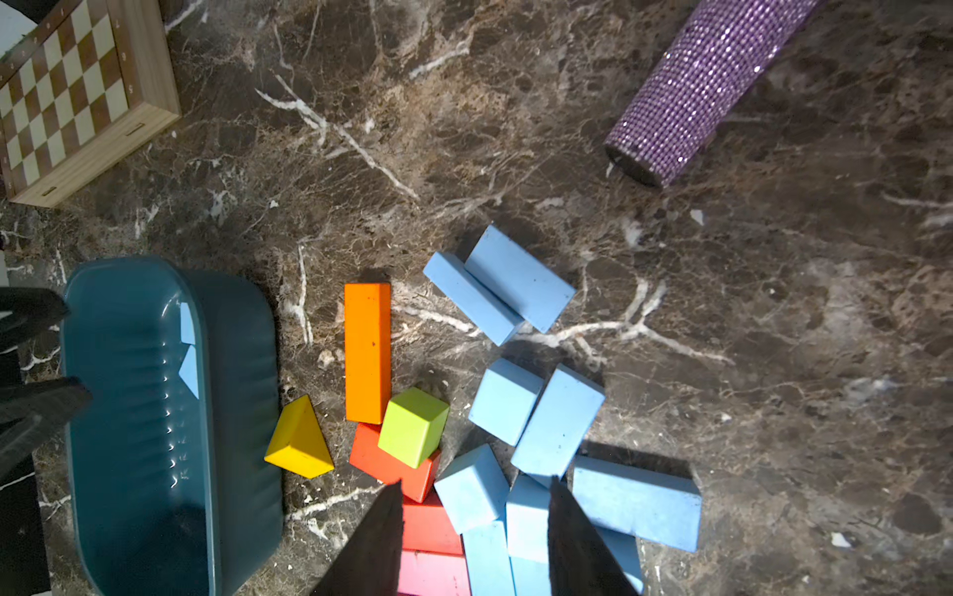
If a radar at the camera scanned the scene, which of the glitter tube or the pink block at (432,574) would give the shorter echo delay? the glitter tube
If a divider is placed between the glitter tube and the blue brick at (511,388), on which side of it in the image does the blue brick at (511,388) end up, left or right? left
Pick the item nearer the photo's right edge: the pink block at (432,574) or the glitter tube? the glitter tube
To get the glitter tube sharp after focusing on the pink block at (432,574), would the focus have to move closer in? yes
